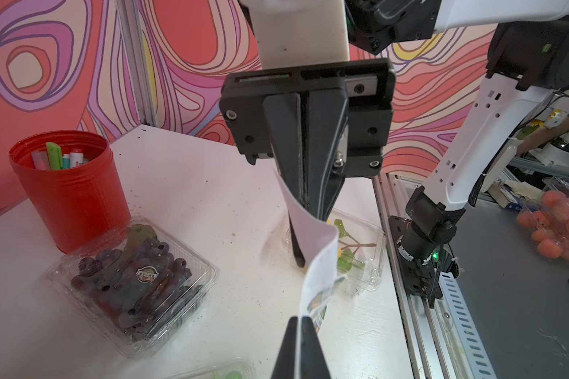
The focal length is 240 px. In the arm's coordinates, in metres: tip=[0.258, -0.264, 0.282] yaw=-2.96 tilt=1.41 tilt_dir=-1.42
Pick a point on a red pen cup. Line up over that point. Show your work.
Red pen cup: pixel (78, 199)
Spot straight below the gripper: (299, 331)
Gap right in the picture ~ -0.281 m
Gap up in the picture ~ 0.223 m
Picture right, in the arm's axes = (cos(yaw), sin(yaw)) = (cos(-2.96), sin(-2.96)) = (-0.984, -0.181)
Picture up, in the arm's axes = (-sin(yaw), cos(yaw)) = (0.181, -0.984)
Move = gap right * picture right + gap up * picture up = -0.281 * (-0.984, -0.181) + 0.223 * (0.181, -0.984) = (0.317, -0.169) m
Goal = tip + move = (0.258, -0.264) + (0.317, -0.169) = (0.575, -0.433) m
Length of the move = sqrt(0.317**2 + (-0.169)**2) = 0.359 m
Lined up already (within 0.02 m)? 0.359 >= 0.02, so no
